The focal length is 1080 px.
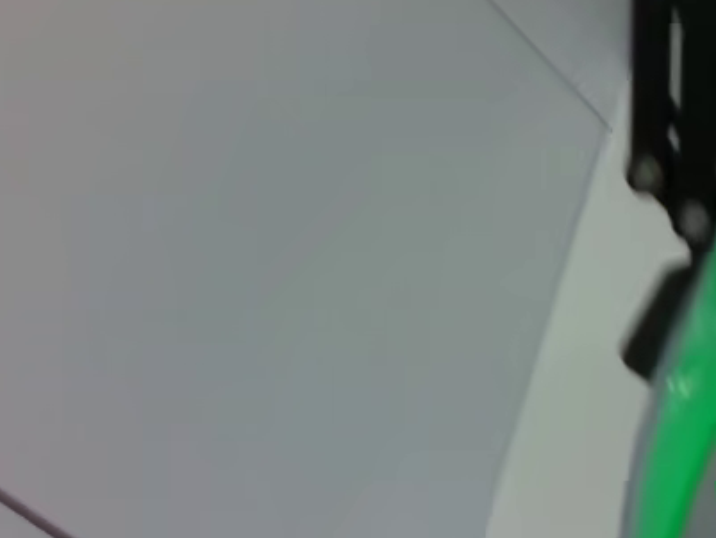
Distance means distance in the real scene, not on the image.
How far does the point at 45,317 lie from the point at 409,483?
0.580ft

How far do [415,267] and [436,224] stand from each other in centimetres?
3.0

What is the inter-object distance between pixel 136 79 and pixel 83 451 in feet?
0.502

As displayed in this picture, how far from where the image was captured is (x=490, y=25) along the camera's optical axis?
0.605m

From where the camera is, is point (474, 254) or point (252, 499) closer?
point (252, 499)

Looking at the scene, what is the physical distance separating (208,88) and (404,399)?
0.161m

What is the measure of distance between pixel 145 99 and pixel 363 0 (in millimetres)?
148

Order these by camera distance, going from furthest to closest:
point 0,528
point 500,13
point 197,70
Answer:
point 500,13 → point 197,70 → point 0,528

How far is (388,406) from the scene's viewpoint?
1.573 ft

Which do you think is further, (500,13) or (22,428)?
(500,13)

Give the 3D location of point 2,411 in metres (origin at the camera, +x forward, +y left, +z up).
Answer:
(0.369, 0.120, -0.048)

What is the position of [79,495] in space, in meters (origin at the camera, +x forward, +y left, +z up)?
(0.378, 0.096, -0.079)

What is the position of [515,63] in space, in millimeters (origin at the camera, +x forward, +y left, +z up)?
(610, -88, 115)

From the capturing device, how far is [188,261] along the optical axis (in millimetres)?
433

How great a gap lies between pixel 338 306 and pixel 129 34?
0.470 feet

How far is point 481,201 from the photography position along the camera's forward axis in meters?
0.559

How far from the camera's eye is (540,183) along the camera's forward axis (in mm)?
594

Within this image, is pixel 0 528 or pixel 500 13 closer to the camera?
pixel 0 528

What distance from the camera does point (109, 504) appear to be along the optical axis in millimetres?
384

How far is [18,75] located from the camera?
1.343 ft

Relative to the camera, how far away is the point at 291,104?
0.493 metres

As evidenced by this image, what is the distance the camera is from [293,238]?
1.548 feet

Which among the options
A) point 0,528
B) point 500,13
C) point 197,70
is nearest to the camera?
point 0,528
